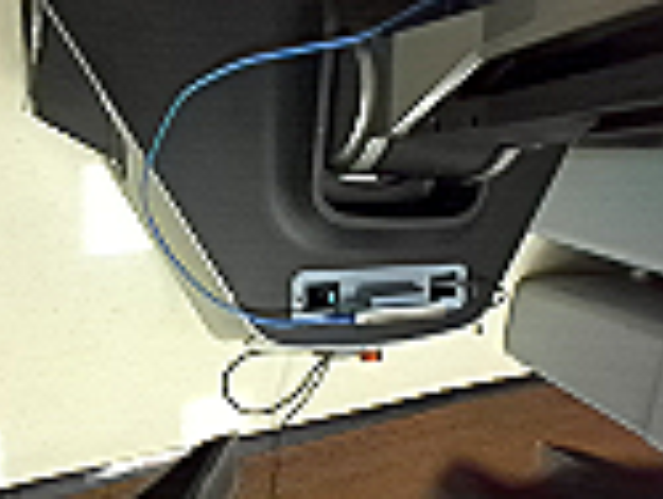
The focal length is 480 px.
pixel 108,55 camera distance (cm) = 37.4
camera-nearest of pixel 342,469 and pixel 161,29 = pixel 161,29
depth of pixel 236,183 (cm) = 42.7
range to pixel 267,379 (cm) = 88.5
